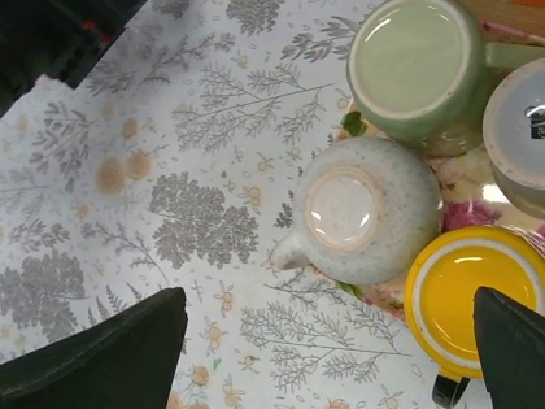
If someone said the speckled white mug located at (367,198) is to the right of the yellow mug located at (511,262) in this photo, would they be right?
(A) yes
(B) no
B
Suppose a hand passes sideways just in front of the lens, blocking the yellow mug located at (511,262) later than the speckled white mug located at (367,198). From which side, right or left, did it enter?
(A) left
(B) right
A
